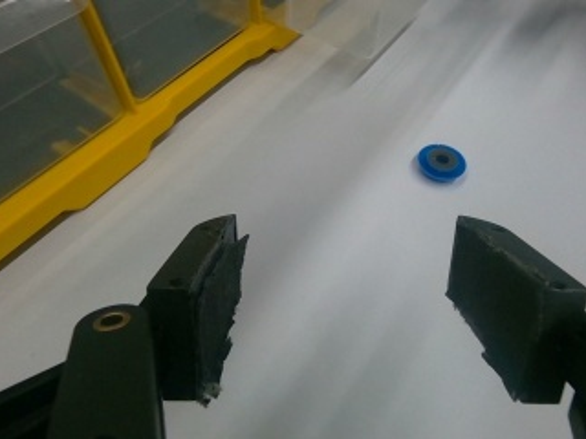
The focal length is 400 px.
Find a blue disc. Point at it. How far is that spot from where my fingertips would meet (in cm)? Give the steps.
Where the fingertips would meet: at (347, 242), depth ≈ 11.2 cm
Blue disc: at (442, 160), depth ≈ 24.6 cm
Forward = object depth - fingertip depth = 24.6 - 11.2 = 13.4 cm
Right of the fingertips ≈ 7.2 cm
Down from the fingertips ≈ -4.3 cm
Distance = √(forward² + right² + down²) = √(13.4² + 7.2² + (-4.3)²) = 15.8 cm
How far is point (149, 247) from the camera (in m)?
0.216
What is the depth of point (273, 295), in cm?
20.0
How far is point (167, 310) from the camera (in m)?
0.070
